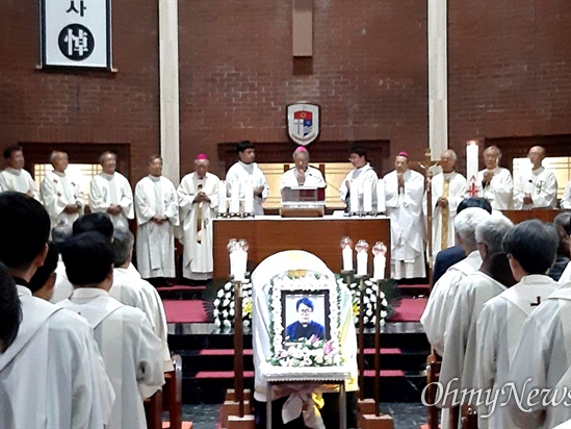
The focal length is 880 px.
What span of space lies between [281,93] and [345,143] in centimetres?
134

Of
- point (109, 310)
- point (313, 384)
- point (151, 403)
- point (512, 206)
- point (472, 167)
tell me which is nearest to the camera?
point (109, 310)

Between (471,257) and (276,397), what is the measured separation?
5.82 feet

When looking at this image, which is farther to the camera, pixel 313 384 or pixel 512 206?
pixel 512 206

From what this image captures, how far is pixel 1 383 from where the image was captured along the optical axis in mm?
2702

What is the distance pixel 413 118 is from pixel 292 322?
8933 mm

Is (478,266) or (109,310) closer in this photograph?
(109,310)

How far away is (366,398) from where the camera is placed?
8.00 metres

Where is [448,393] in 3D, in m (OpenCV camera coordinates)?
(0.85, 0.93, 4.59)

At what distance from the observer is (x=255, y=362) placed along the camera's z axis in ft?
19.9

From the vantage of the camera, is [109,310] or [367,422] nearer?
[109,310]

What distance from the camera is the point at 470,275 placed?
458 centimetres

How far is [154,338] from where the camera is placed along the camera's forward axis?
13.0 ft

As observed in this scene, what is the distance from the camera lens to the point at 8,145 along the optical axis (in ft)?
43.6

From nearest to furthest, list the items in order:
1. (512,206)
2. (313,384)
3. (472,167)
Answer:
(313,384) → (472,167) → (512,206)

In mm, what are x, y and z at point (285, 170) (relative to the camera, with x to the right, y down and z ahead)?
(0, -734, 14602)

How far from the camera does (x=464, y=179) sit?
12647 millimetres

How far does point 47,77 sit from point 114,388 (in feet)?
34.4

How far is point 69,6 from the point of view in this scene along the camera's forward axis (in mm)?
13174

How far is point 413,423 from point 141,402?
3.82 meters

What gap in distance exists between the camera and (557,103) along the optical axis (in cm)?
1340

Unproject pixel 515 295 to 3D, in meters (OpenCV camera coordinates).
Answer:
(1.02, 0.36, 3.91)

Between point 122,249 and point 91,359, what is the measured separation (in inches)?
82.6
